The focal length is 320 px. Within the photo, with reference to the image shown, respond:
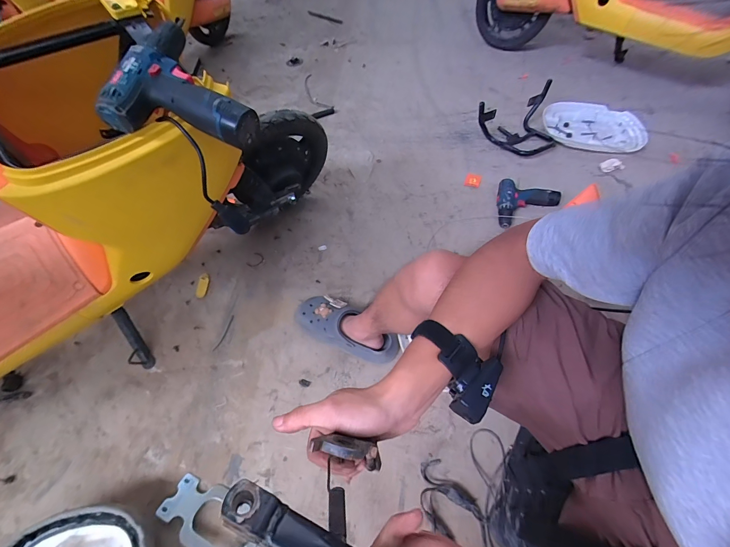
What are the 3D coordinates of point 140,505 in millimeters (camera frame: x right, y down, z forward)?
(-447, 461, 636)

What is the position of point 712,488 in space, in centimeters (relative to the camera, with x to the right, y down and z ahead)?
(26.9, 16.6, 24.7)

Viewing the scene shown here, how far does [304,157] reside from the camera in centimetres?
94.5

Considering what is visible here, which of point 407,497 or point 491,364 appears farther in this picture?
point 407,497

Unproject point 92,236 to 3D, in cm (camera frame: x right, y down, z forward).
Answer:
(-44.8, -6.2, 52.5)

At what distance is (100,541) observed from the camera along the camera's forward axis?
0.567 m

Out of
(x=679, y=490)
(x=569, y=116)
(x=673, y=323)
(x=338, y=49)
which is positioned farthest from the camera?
(x=338, y=49)

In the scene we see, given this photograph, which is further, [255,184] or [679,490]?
[255,184]

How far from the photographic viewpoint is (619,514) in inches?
13.83

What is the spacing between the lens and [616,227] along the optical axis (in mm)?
264

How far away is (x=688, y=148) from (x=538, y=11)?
3.562 feet

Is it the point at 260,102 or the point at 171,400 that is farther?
the point at 260,102

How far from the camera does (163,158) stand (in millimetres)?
460

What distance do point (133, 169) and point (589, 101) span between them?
1.783m

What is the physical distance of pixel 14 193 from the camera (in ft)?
1.334

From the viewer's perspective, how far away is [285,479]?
66.2 centimetres

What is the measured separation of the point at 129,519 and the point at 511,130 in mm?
1648

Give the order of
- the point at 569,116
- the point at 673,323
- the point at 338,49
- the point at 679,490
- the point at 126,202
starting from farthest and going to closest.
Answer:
the point at 338,49 > the point at 569,116 > the point at 126,202 > the point at 679,490 > the point at 673,323

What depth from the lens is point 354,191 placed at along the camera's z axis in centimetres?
114.0

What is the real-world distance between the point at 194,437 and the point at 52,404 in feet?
1.210

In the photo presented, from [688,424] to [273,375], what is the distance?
0.720 m

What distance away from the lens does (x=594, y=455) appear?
0.382 m

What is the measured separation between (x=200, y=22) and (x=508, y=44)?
1706 mm
